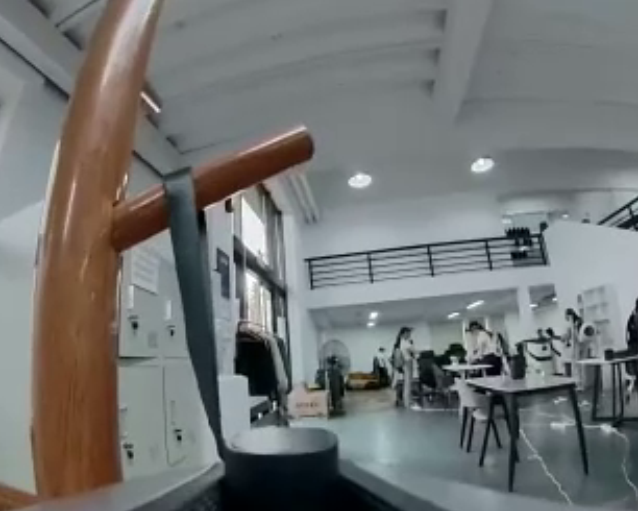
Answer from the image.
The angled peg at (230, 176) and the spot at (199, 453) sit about 5.3ft from each other.
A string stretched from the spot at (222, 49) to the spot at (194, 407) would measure 6.2ft.
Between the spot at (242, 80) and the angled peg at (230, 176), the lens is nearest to the angled peg at (230, 176).
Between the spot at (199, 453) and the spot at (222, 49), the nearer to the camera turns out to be the spot at (199, 453).
